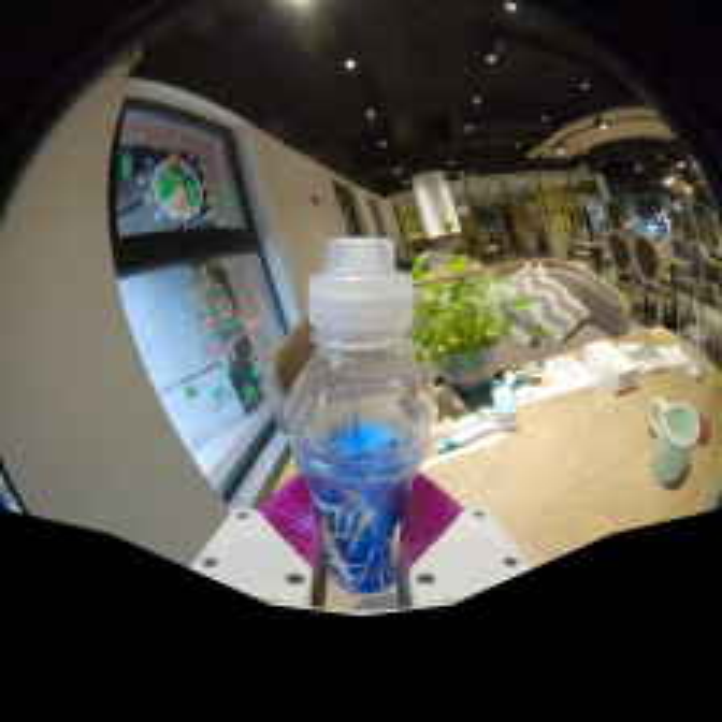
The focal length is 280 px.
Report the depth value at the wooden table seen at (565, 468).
1.0 feet
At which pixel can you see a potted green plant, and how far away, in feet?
(472, 320), 1.6 feet
